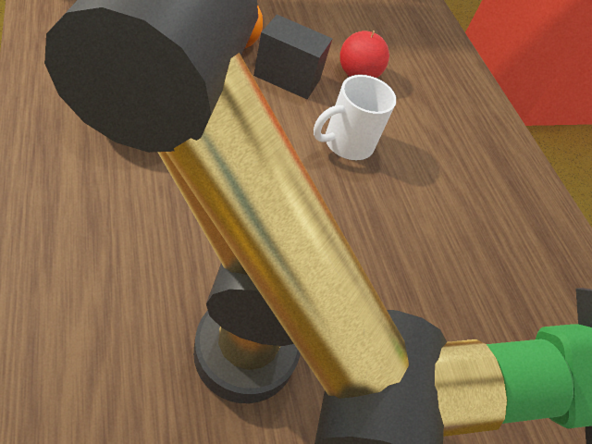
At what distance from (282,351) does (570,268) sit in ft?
1.38

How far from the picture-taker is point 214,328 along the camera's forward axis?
0.51 m

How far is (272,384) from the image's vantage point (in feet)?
1.60

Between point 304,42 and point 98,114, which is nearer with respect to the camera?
point 98,114

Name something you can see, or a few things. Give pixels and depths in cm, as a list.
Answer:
- mug (354,122): 68.0 cm
- block (291,56): 74.3 cm

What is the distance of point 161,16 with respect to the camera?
8.60 inches

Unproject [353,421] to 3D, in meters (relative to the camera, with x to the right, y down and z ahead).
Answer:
(0.033, 0.114, 0.307)

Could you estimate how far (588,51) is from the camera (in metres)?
2.05

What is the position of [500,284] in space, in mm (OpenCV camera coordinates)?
(252, 77, 657)

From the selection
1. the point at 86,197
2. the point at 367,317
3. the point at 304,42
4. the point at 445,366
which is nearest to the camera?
the point at 367,317

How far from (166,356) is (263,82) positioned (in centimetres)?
43.7

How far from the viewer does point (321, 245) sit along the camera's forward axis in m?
0.29

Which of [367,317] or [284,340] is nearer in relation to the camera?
[367,317]

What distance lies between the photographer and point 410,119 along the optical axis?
2.650 feet

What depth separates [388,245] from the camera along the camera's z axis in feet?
2.15

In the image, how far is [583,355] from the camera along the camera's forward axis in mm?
354

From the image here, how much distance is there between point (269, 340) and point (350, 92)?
1.378ft

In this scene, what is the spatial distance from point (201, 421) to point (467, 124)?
59.3cm
